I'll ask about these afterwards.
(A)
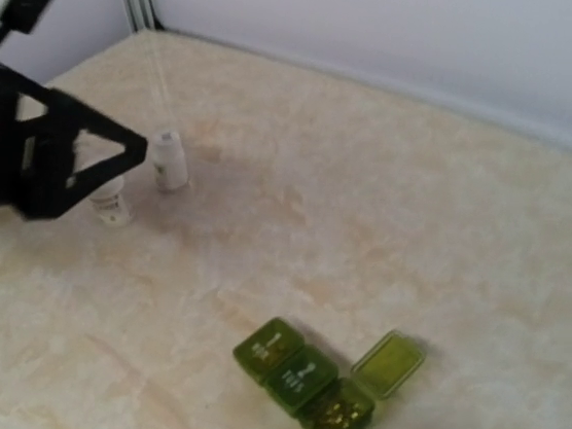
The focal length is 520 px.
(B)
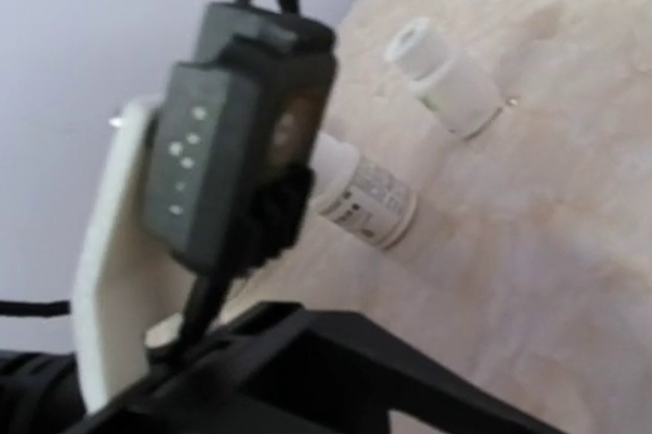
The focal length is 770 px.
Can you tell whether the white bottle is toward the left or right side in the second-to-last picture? Left.
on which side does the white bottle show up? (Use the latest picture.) Right.
